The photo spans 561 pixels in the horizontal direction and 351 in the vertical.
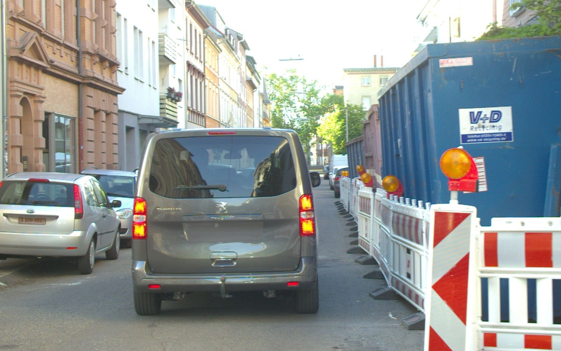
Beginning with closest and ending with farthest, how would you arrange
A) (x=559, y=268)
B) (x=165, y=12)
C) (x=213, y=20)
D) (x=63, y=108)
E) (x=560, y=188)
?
(x=559, y=268) → (x=560, y=188) → (x=63, y=108) → (x=165, y=12) → (x=213, y=20)

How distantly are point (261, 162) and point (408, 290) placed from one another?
2465 millimetres

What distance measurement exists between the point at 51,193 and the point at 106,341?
20.7ft

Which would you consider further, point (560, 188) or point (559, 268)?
point (560, 188)

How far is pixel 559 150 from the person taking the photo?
8.78 metres

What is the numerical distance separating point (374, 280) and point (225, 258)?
4567 millimetres

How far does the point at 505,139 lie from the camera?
8844 millimetres

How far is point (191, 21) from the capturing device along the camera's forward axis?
5667 centimetres

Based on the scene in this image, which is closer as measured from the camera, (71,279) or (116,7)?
(71,279)

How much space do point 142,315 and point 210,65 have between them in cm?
5697

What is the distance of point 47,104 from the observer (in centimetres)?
2606

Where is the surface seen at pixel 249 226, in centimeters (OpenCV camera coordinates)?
(-29, 47, 978)

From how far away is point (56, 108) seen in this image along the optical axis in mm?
27487

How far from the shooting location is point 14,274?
14.8 metres

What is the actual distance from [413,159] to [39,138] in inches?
631

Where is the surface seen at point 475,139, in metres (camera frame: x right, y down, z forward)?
(1.66, -0.30, 8.86)

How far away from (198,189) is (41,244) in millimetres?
5766

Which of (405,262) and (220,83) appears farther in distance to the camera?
(220,83)

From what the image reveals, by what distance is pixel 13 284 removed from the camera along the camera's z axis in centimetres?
1420

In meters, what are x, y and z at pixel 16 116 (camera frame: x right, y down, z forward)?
(-5.99, -1.32, 23.72)

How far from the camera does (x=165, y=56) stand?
46.8 meters

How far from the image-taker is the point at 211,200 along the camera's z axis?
9.72m

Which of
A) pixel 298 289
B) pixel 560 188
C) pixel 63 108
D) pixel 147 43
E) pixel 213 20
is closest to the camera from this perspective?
pixel 560 188
